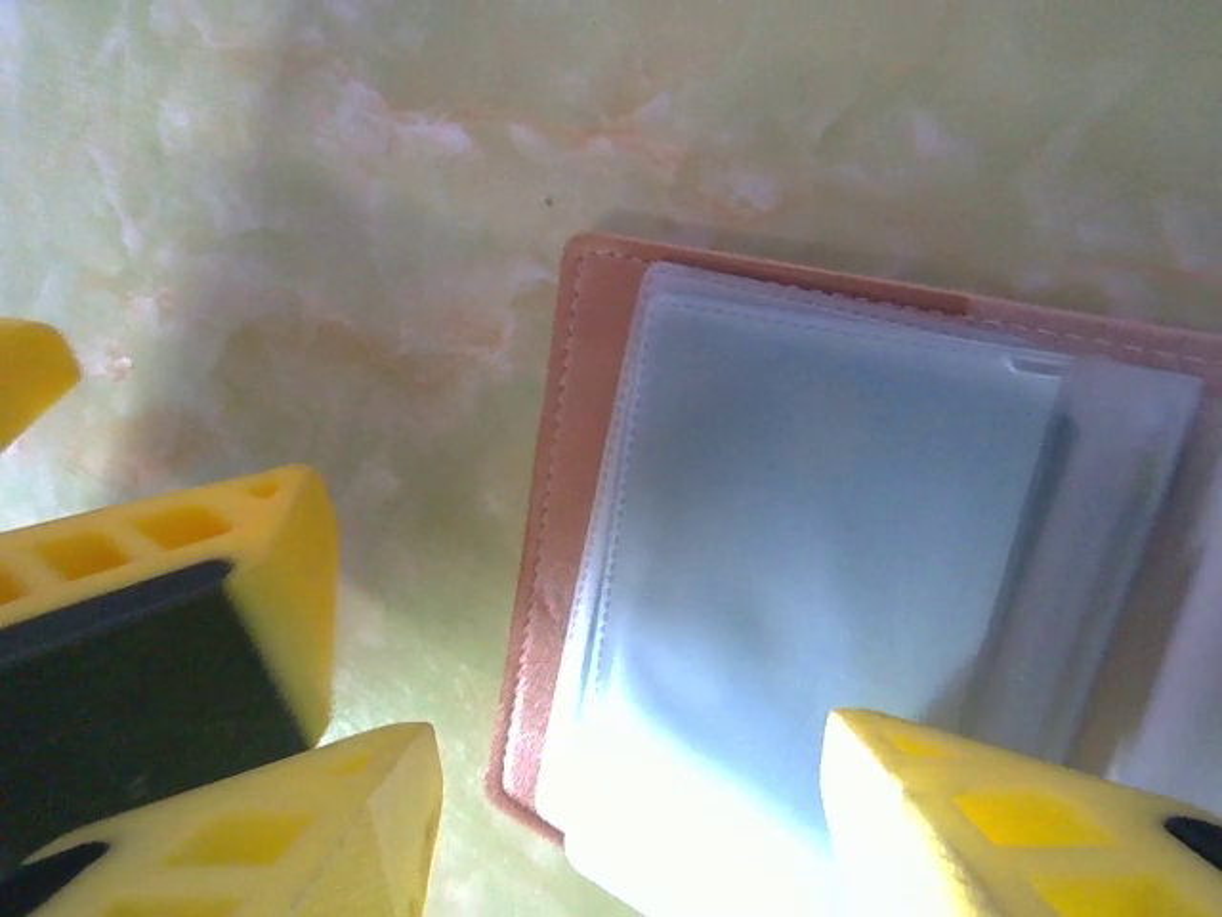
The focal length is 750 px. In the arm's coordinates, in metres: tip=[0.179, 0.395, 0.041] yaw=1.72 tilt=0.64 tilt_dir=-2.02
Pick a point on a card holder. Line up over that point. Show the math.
Card holder: pixel (545, 574)
Where the gripper would land: (701, 694)
Gap right in the picture ≈ -0.034 m
Gap up in the picture ≈ 0.013 m
Picture right, in the arm's axes = (cos(yaw), sin(yaw)) = (cos(1.72), sin(1.72)) = (-0.149, 0.989)
Picture up, in the arm's axes = (-sin(yaw), cos(yaw)) = (-0.989, -0.149)
Move = gap right * picture right + gap up * picture up = -0.034 * (-0.149, 0.989) + 0.013 * (-0.989, -0.149) = (-0.008, -0.036) m
Target = tip + move = (0.179, 0.395) + (-0.008, -0.036) = (0.171, 0.359) m
Distance to move = sqrt((-0.008)^2 + (-0.036)^2) = 0.037 m
Lined up already (within 0.02 m)? 0.037 >= 0.02, so no
